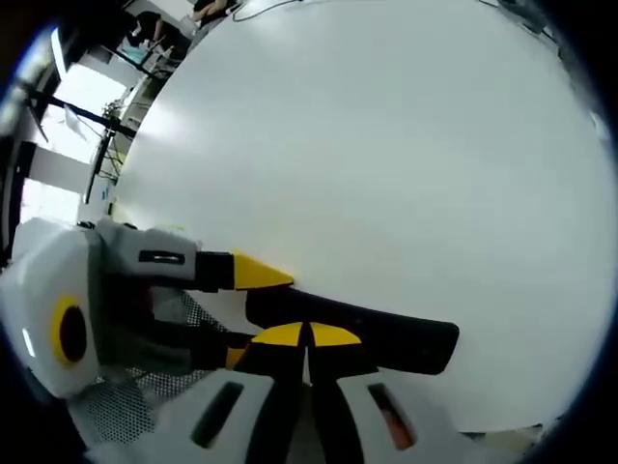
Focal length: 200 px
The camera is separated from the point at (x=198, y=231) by 200 mm.
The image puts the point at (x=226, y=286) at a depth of 112 mm.
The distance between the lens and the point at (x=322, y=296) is 139 mm.
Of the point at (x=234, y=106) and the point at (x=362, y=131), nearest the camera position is the point at (x=362, y=131).
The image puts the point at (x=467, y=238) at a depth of 106 mm.
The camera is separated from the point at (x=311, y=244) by 148 mm.
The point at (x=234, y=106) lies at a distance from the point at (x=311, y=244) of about 206 mm.
